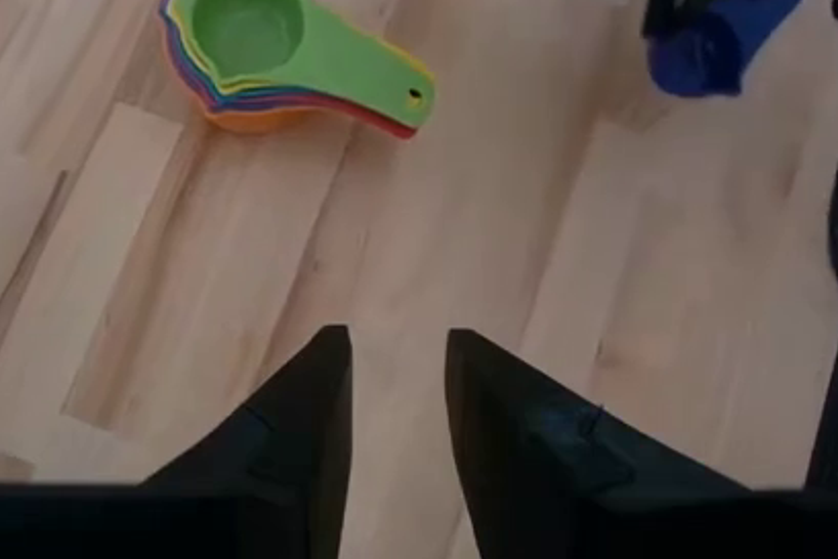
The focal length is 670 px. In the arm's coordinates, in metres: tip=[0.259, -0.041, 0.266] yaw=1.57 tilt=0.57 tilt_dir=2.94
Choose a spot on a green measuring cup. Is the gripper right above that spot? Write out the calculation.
Green measuring cup: at (269, 37)
Going straight down, the gripper lands at: (306, 384)
Gap right in the image ≈ -0.025 m
Gap up in the image ≈ 0.176 m
Image right, in the arm's axes = (cos(yaw), sin(yaw)) = (cos(1.57), sin(1.57)) = (0.001, 1.000)
Image up, in the arm's axes = (-sin(yaw), cos(yaw)) = (-1.000, 0.001)
Move = gap right * image right + gap up * image up = -0.025 * (0.001, 1.000) + 0.176 * (-1.000, 0.001) = (-0.176, -0.025) m
New position = tip + move = (0.259, -0.041) + (-0.176, -0.025) = (0.083, -0.066) m
Distance to move = sqrt((-0.176)^2 + (-0.025)^2) = 0.178 m
Lined up (within 0.02 m)? 0.178 >= 0.02, so no
